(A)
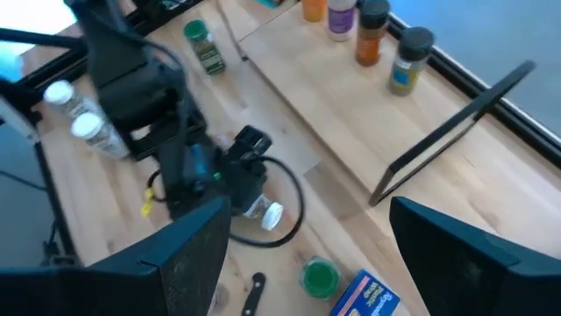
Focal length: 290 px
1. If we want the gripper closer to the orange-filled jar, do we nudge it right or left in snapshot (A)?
Right
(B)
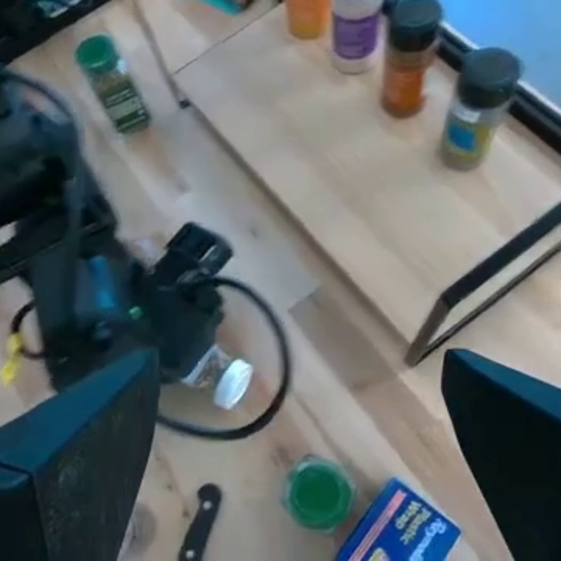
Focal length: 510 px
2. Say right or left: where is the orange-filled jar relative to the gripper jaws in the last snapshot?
Right
